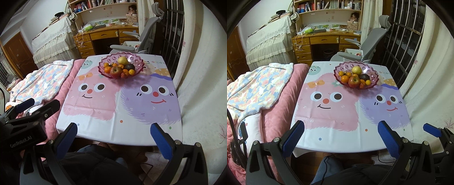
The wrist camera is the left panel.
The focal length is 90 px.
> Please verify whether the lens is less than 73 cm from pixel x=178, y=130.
Yes
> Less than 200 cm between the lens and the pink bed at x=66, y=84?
Yes
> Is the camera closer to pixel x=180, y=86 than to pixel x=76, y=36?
Yes
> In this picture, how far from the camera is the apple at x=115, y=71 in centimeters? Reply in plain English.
The camera sees the apple at x=115, y=71 at a depth of 43.4 cm.
